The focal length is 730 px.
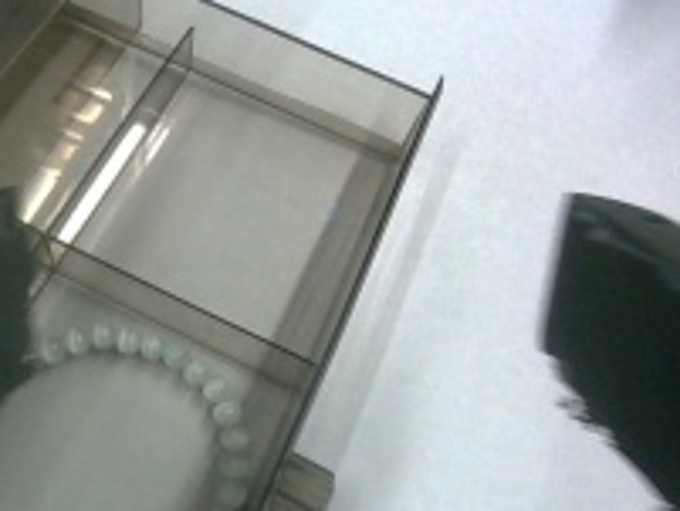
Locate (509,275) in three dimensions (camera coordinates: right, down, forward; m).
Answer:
(0.042, 0.005, 0.196)

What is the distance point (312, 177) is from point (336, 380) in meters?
0.056

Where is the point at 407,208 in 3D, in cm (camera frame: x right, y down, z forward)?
(1.7, -1.3, 19.9)

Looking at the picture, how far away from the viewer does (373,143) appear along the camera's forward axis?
207mm

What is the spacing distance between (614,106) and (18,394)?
18.7 centimetres

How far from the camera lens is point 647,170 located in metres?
0.224

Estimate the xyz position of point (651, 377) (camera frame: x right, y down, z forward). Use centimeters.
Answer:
(3.1, 1.2, 8.3)

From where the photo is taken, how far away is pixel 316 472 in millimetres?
143

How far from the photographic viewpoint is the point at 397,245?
193mm

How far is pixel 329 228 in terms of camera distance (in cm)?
19.1

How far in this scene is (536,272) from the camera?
0.198 meters

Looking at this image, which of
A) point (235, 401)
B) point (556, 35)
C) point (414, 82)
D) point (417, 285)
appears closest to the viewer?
point (235, 401)

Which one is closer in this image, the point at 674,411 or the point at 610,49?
the point at 674,411

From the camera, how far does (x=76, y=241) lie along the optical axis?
0.172 metres

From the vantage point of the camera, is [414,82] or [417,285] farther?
[414,82]

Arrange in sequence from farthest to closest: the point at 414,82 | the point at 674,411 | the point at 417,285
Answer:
the point at 414,82, the point at 417,285, the point at 674,411

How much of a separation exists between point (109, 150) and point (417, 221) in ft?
0.273

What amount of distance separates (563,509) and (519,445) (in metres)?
0.015

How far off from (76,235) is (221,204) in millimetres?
38

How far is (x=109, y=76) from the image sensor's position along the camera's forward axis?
0.648ft

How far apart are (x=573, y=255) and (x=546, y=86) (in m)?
0.151

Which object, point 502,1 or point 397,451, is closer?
point 397,451

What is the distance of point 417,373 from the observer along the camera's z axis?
177mm
